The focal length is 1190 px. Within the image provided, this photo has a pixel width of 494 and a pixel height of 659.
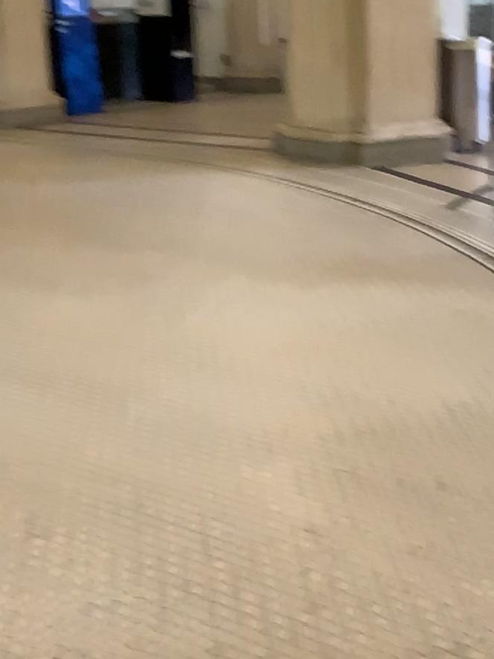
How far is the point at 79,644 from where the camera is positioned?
2.65 metres

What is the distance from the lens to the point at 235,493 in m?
3.33

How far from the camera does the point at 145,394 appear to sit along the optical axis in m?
4.11

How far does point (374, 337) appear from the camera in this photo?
4572 mm

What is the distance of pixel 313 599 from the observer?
109 inches

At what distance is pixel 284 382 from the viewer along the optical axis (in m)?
4.16

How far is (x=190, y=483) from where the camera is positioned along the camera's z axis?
3415mm

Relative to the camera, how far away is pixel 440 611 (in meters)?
2.68
